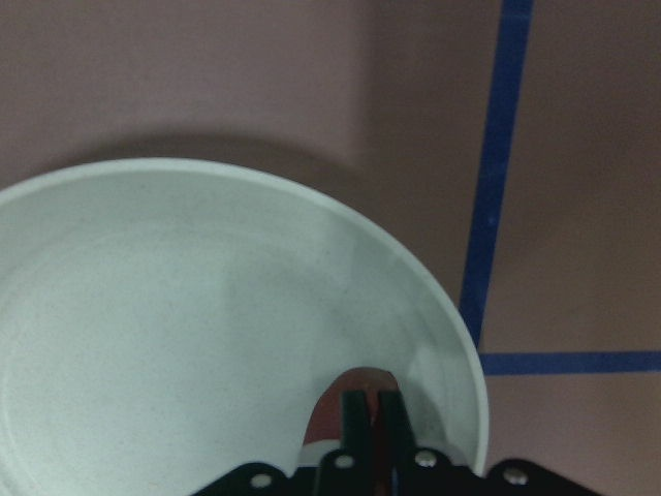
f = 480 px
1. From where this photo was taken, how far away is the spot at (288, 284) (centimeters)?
16.2 cm.
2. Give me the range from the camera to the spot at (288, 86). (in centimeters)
14.5 cm.
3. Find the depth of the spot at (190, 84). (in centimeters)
14.2 cm.
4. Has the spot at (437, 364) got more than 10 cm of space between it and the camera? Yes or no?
Yes.
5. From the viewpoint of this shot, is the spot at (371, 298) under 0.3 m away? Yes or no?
Yes.
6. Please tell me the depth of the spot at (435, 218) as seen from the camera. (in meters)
0.163 m.
